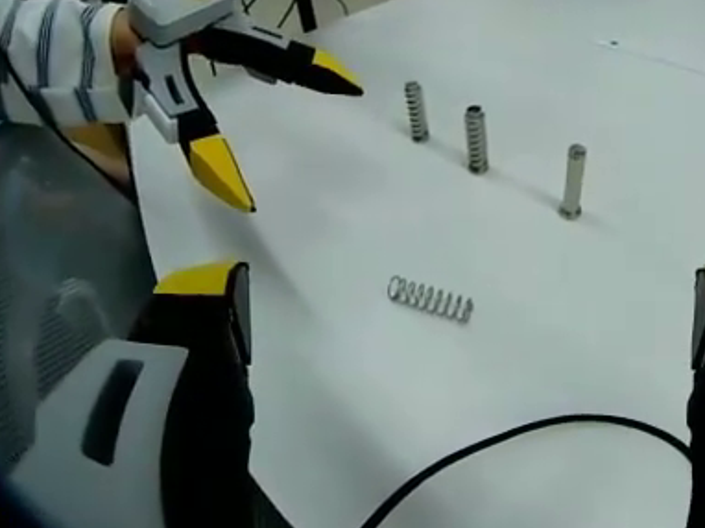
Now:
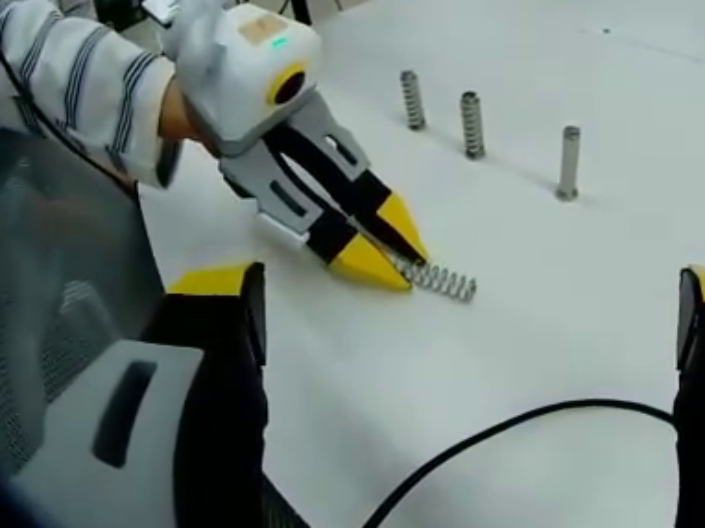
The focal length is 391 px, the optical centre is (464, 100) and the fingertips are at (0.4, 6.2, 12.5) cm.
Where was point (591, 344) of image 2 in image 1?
[591, 361]
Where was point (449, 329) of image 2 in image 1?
[446, 345]
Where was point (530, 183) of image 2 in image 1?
[533, 200]
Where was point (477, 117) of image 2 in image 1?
[481, 131]
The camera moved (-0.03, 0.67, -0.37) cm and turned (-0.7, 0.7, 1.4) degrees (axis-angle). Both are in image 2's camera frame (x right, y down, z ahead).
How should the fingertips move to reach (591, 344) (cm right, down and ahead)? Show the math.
Same point in image 1: (591, 361)
Lens distortion: too large to triangulate
Depth by eye ≈ 17.4 cm
Right of the camera ≈ 6.9 cm
Down from the camera ≈ 13.2 cm
Offset = (right, down, depth) - fingertips = (6.9, 13.2, 17.4) - (0.4, 6.2, 12.5) = (6.5, 7.0, 4.9) cm
If I closed now, would that point be between the fingertips? no
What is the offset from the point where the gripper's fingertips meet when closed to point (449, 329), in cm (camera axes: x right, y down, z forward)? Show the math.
Same point in image 1: (446, 345)
Lens distortion: too large to triangulate
Depth by eye ≈ 19.4 cm
Right of the camera ≈ -0.9 cm
Down from the camera ≈ 12.9 cm
Offset = (right, down, depth) - fingertips = (-0.9, 12.9, 19.4) - (0.4, 6.2, 12.5) = (-1.3, 6.7, 6.9) cm
If I closed now, would that point be between the fingertips? no
